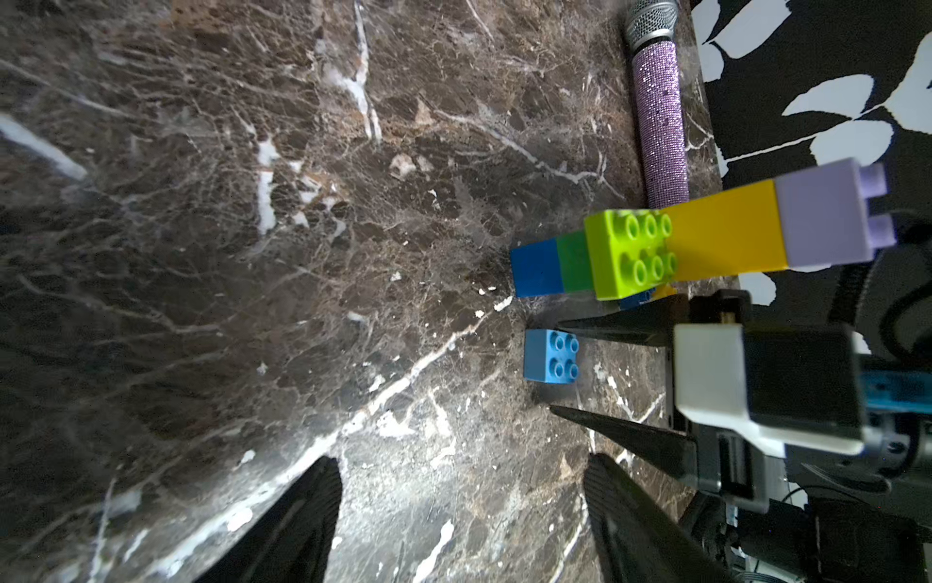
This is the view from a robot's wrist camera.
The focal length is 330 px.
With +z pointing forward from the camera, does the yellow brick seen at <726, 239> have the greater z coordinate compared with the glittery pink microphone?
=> No.
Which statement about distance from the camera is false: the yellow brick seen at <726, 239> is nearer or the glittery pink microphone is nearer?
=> The glittery pink microphone is nearer.
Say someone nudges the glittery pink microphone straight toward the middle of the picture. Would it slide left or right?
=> Left.
